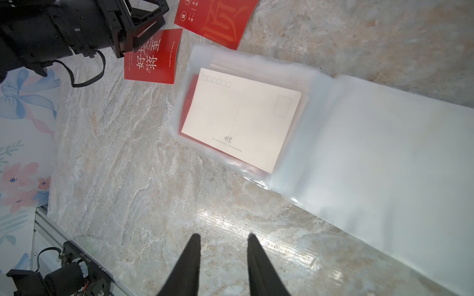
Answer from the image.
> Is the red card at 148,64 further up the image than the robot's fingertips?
Yes.
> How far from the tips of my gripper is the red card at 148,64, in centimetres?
34.6 cm.
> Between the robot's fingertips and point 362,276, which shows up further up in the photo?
The robot's fingertips.
